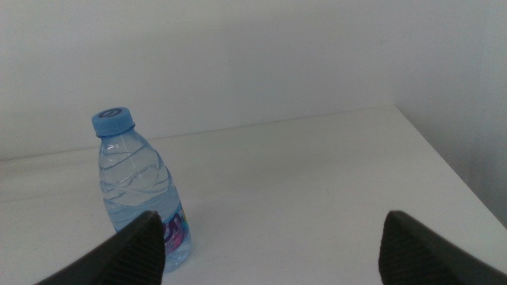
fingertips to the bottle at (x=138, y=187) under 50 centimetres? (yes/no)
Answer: Yes
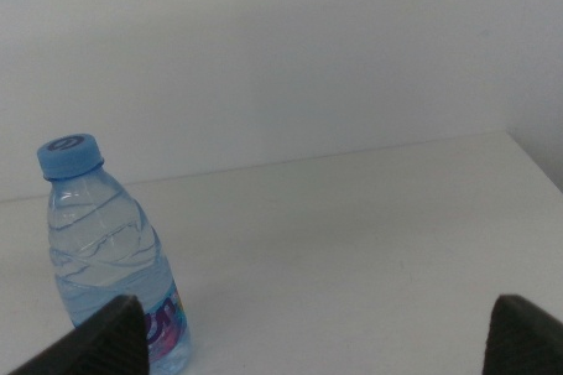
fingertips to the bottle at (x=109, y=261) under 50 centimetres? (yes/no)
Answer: Yes
